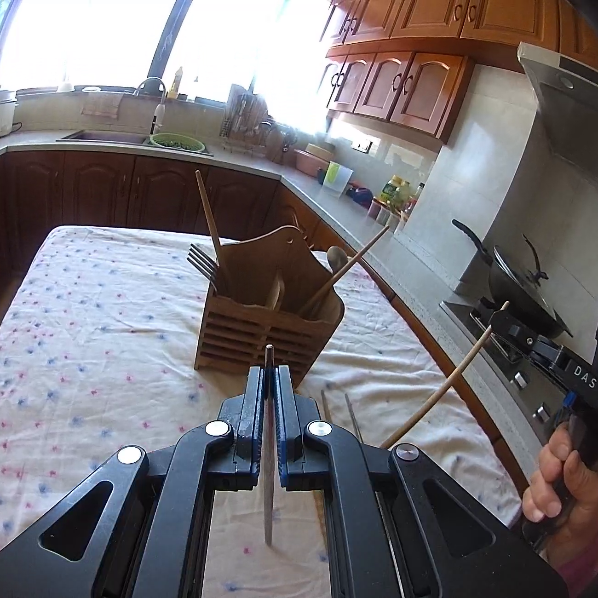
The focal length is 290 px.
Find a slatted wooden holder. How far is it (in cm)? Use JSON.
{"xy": [239, 324], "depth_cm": 30.3}
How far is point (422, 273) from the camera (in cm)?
81.1
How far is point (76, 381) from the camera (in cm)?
26.2
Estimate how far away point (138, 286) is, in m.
0.426
